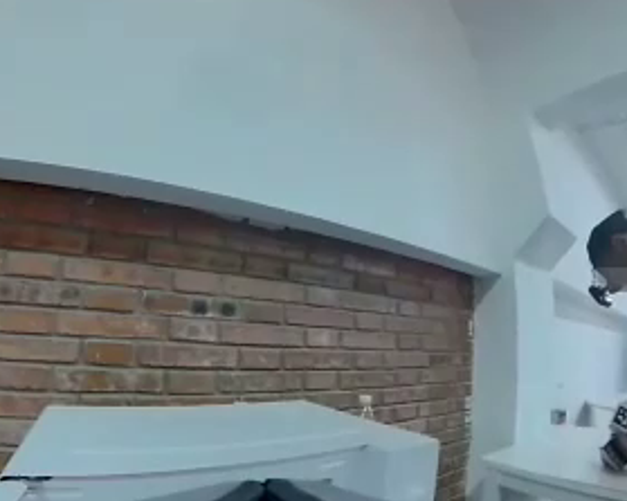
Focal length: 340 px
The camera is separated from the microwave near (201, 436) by 31.3 cm.
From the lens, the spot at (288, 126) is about 86.9 cm away.
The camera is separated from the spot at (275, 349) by 84.6 cm.
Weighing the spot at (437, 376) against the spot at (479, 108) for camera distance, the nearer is the spot at (437, 376).
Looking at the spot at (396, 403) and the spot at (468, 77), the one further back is the spot at (468, 77).
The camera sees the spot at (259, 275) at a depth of 87.4 cm.
